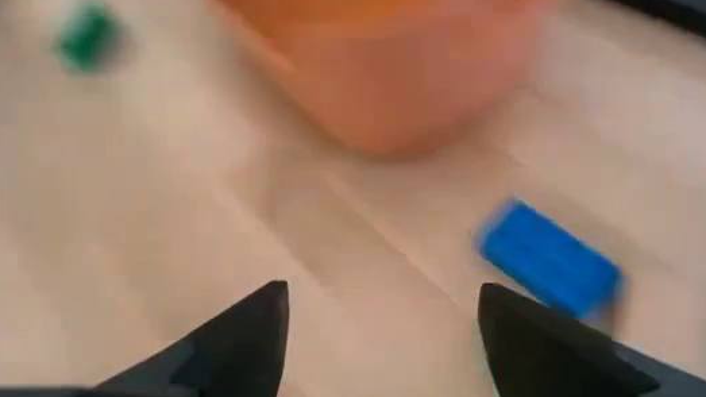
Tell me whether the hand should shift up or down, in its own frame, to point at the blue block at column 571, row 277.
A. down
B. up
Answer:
A
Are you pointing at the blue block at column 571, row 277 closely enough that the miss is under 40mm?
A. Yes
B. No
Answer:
B
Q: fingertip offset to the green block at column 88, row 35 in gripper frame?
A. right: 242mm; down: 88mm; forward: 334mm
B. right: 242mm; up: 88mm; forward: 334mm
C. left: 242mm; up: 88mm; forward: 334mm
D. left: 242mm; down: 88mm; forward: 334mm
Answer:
C
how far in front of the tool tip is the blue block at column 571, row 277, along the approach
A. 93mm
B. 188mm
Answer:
A
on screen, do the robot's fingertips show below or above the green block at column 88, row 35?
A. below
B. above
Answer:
A
